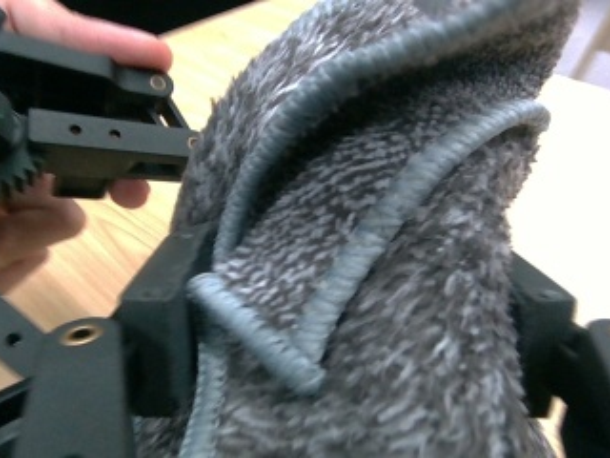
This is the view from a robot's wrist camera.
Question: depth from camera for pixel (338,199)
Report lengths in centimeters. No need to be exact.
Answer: 7 cm.

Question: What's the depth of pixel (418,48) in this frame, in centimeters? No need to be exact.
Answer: 6 cm.

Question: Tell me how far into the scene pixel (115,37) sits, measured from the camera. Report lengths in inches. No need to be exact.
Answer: 5 in.

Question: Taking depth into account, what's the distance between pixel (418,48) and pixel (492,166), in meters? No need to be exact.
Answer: 0.02 m.

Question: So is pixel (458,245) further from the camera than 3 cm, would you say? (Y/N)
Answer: Y.

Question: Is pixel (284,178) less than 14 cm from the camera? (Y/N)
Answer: Y.

